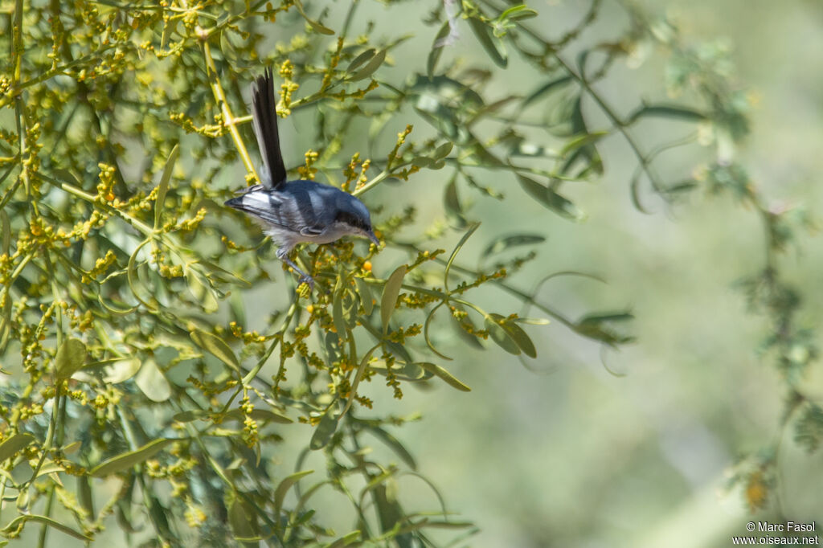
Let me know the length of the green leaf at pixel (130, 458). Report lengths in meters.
0.038 m or so.

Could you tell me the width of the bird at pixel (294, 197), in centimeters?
About 4.1 cm across.

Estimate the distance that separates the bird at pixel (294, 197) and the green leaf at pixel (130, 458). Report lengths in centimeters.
About 15.4 cm, straight-line.

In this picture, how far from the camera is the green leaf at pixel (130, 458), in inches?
It's 19.0 in away.

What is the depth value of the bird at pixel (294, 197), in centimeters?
The bird at pixel (294, 197) sits about 57.0 cm away.

